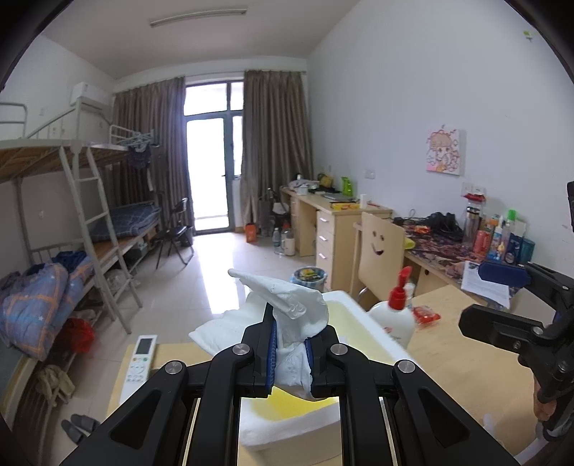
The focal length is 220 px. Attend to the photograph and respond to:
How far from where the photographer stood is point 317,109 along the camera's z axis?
282.4 centimetres

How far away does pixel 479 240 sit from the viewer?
79.5 cm

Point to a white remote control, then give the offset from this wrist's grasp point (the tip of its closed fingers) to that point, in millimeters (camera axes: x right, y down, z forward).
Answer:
(140, 362), offset (-283, 181, 180)

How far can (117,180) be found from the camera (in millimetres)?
2696

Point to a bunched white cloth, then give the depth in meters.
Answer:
(297, 308), 0.096 meters

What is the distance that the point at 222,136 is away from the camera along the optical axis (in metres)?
3.129

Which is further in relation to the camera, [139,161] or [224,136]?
[224,136]

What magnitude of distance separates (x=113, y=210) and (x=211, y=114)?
217.5 cm

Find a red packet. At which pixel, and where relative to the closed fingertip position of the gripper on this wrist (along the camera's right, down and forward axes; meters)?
(426, 315), offset (0.321, 0.119, 0.294)

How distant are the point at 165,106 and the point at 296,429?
3874mm

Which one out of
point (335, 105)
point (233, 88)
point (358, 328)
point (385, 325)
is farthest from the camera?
point (233, 88)

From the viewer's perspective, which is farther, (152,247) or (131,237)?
(152,247)

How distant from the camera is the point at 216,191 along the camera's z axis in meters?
3.425

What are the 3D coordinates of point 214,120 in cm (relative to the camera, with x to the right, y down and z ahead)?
(-120.9, -209.6, 299.8)

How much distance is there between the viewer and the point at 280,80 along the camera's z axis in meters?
2.827

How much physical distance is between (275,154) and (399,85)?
2.303 meters

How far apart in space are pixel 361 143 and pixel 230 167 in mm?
2159

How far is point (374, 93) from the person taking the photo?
1.566m

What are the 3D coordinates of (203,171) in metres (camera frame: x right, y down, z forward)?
(-1.389, -1.269, 3.240)

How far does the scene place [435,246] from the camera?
0.894 metres
